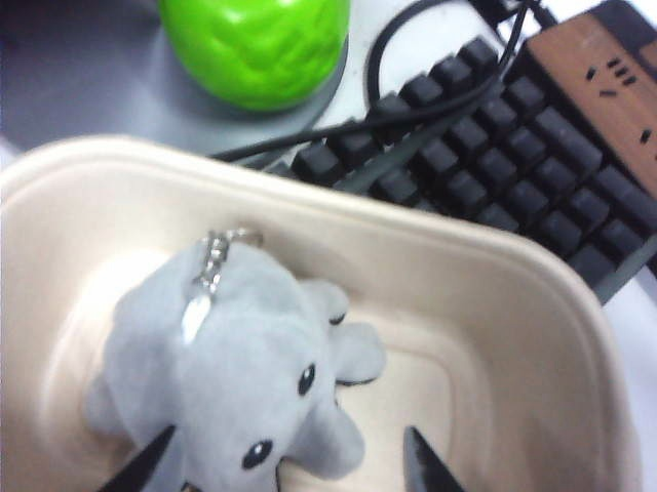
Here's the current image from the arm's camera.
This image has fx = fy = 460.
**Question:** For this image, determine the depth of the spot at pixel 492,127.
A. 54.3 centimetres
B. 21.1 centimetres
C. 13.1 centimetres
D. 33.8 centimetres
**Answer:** B. 21.1 centimetres

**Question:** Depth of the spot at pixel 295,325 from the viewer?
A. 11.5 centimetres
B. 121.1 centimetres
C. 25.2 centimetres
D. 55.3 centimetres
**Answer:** A. 11.5 centimetres

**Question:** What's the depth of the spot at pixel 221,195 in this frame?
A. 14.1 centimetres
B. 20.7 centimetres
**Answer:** A. 14.1 centimetres

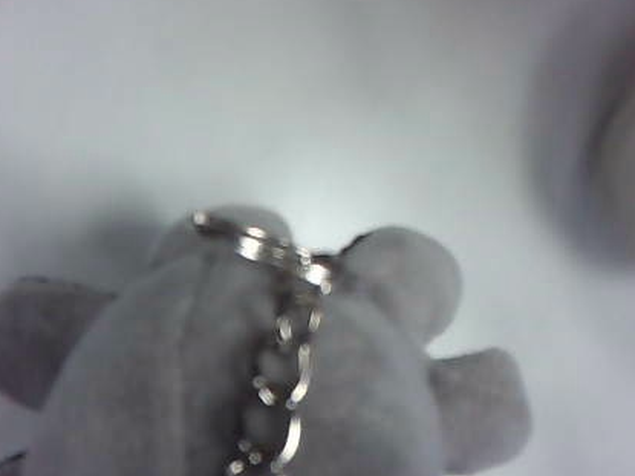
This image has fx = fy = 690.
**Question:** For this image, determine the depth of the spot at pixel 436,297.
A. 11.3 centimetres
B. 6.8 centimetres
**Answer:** A. 11.3 centimetres

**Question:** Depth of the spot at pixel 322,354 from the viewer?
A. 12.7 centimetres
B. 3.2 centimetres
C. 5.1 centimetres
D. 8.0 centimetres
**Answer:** D. 8.0 centimetres

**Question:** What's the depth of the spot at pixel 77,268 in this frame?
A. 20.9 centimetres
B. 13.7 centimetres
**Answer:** B. 13.7 centimetres

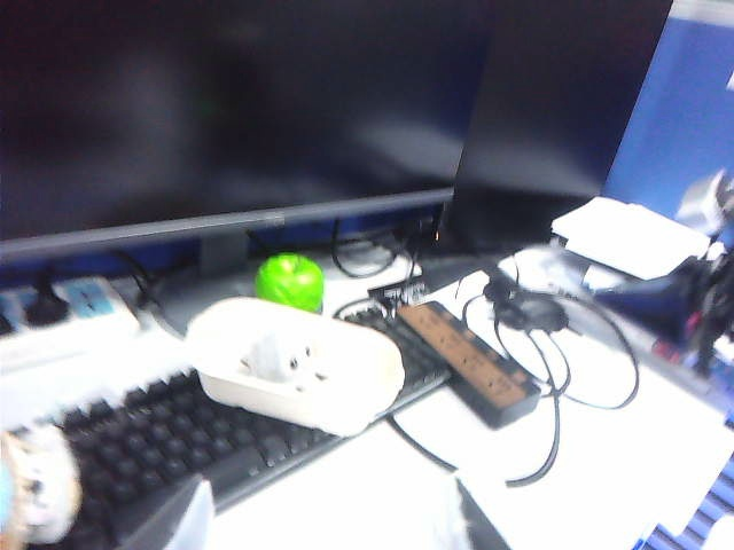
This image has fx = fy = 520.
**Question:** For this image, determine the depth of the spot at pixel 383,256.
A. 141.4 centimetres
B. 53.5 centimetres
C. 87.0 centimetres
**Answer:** C. 87.0 centimetres

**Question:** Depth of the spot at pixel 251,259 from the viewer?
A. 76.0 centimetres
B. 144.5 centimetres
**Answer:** A. 76.0 centimetres

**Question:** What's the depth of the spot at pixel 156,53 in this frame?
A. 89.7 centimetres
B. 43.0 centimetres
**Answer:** B. 43.0 centimetres

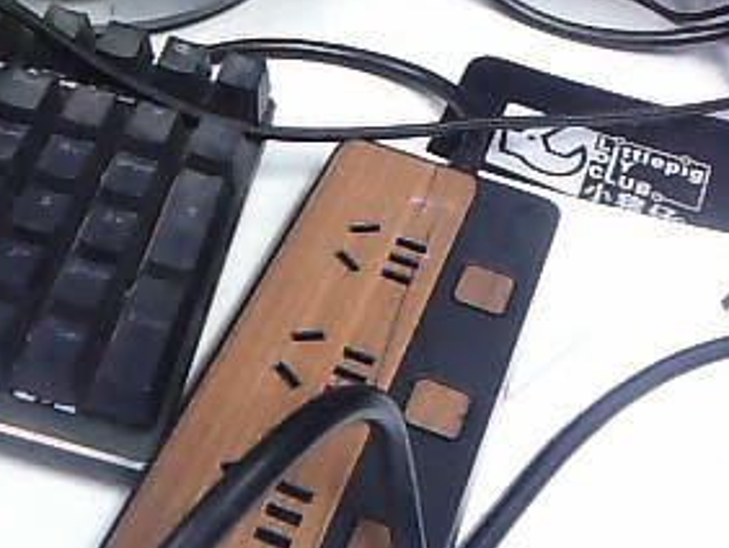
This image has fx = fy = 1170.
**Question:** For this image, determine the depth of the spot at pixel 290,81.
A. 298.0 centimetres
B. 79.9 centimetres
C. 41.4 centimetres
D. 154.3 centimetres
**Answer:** C. 41.4 centimetres

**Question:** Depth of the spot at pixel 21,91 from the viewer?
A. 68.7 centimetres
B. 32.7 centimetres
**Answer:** B. 32.7 centimetres

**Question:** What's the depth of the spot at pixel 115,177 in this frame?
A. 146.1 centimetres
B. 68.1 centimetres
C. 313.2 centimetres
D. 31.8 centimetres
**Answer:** D. 31.8 centimetres

